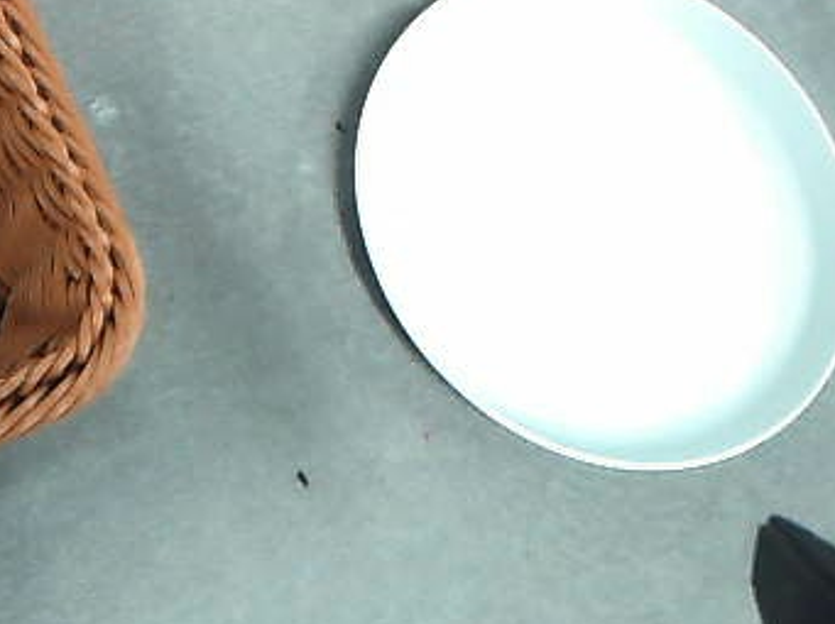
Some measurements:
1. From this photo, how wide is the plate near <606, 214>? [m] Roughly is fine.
Around 0.19 m, I'd say.
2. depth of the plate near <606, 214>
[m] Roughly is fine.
Roughly 0.39 m.
